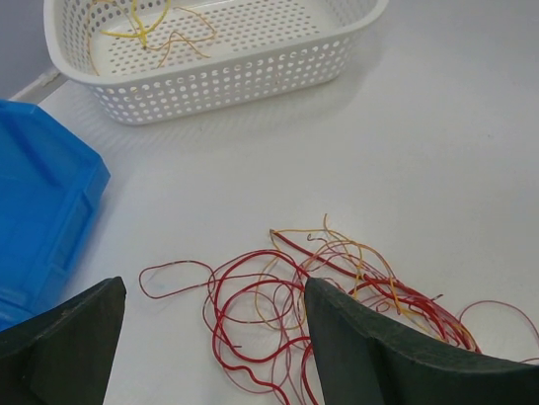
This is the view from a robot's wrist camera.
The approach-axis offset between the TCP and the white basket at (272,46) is 29.1 cm.
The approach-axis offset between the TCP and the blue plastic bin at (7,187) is 22.4 cm.
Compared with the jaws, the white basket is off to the right.
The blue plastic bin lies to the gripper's left.
